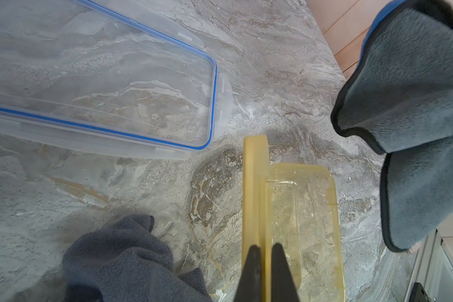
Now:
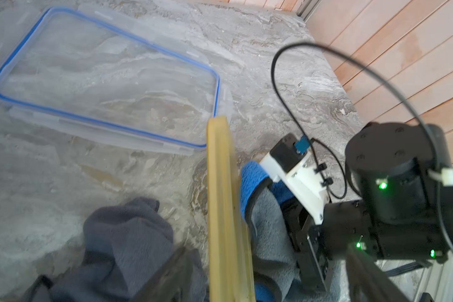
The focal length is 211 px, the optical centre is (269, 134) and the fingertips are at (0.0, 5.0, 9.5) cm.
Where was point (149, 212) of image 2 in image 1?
[144, 235]
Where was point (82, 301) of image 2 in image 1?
out of view
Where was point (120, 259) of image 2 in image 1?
out of view
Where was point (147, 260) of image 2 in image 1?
out of view
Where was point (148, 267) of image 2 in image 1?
out of view
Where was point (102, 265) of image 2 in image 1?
out of view
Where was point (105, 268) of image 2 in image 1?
out of view
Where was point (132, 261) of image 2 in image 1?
out of view
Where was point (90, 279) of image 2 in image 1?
out of view
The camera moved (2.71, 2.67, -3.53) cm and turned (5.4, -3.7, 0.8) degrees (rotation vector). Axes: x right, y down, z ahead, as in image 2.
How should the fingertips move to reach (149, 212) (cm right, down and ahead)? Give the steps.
Same point in image 1: (144, 235)
Lens distortion: small
Without the rotation = (144, 235) rotated by (-5.4, 3.7, -0.8) degrees = (158, 258)
Shift in y = 258 - 212 = 46 px
Pixels from centre = 258 - 134 = 124 px
Depth = (focal length · move down - pixels from centre · move ahead) / shift = (211 · 2.67 - 124 · (-3.53)) / 46 = (563.37 - (-437.72)) / 46 = 1001.09 / 46 = 21.8 cm
Right of the camera ≈ -12.4 cm
Down from the camera ≈ 7.5 cm
Offset = (right, down, depth) - fingertips = (-12.4, 7.5, 21.8) - (0.0, 5.0, 9.5) = (-12.4, 2.5, 12.3) cm
Between the fingers? no
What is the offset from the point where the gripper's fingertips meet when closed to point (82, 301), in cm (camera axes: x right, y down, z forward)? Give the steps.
Same point in image 1: out of view, so can't triangulate
Depth ≈ 16.2 cm
Right of the camera ≈ -14.5 cm
Down from the camera ≈ 12.1 cm
Offset = (right, down, depth) - fingertips = (-14.5, 12.1, 16.2) - (0.0, 5.0, 9.5) = (-14.5, 7.1, 6.7) cm
Between the fingers? no
